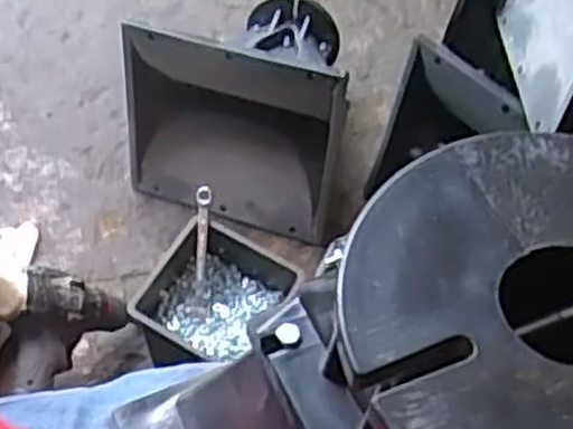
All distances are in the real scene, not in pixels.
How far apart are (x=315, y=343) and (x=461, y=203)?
155mm

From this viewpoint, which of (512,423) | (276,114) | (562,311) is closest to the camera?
(512,423)

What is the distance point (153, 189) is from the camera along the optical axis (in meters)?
1.054

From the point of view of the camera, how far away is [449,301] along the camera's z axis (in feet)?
0.778

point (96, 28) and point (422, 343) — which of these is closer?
point (422, 343)

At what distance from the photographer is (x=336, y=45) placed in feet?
3.641

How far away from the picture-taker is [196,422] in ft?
1.419

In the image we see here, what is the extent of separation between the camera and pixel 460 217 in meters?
0.255

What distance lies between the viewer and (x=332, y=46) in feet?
3.636

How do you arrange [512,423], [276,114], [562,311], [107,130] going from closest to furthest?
[512,423] < [562,311] < [276,114] < [107,130]

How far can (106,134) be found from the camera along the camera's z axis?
110.4 centimetres

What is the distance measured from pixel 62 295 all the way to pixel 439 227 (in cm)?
62.0

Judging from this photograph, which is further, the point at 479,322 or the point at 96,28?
the point at 96,28

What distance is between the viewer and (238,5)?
4.021ft

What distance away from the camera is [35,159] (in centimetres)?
107.1

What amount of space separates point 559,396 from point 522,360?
0.47 inches

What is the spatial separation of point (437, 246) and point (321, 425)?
0.482 feet

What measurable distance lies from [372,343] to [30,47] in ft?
3.471

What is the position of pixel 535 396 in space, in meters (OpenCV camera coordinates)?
(0.061, 0.045, 0.222)

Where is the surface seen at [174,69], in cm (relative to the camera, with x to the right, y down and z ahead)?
(-12.1, -15.5, 94.1)

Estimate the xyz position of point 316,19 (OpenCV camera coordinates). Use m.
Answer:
(0.035, -0.237, 1.085)

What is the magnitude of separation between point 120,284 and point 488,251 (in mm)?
777
